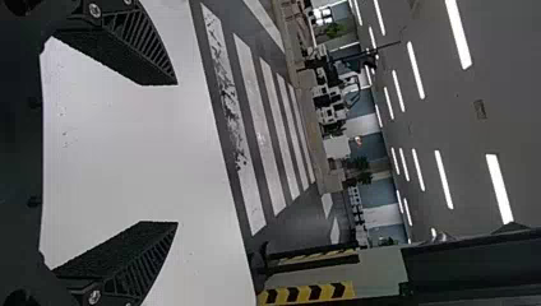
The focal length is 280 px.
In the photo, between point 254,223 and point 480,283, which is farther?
point 254,223

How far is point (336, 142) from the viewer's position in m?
8.824

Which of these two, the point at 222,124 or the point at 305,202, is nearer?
the point at 222,124

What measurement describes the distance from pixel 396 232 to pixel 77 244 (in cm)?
1349.8

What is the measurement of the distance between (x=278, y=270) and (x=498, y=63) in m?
3.119

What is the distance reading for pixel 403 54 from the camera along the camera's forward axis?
663.2 cm

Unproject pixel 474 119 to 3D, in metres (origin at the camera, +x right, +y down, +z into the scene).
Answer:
(2.759, -0.453, 3.808)

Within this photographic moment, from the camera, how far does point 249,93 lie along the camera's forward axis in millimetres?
3403

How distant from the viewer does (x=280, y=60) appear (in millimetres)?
5778

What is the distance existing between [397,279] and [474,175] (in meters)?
3.084

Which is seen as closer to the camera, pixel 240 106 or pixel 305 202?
pixel 240 106

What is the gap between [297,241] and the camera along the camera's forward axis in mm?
3935

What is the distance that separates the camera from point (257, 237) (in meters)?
2.624

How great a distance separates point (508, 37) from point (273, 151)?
109.25 inches

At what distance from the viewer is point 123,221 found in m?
0.373

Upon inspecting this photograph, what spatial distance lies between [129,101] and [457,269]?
160.3 cm

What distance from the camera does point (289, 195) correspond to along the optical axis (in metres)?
4.031

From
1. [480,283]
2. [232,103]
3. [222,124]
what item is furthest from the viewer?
[232,103]

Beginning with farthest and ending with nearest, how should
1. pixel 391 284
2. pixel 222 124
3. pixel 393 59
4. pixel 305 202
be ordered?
pixel 393 59, pixel 305 202, pixel 222 124, pixel 391 284

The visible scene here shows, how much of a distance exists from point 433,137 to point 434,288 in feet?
17.521

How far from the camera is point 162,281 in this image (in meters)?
0.410

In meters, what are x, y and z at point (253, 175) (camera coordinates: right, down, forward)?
(-0.226, 0.247, 2.916)

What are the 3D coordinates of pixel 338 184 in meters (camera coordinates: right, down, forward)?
(1.556, 0.791, 6.756)
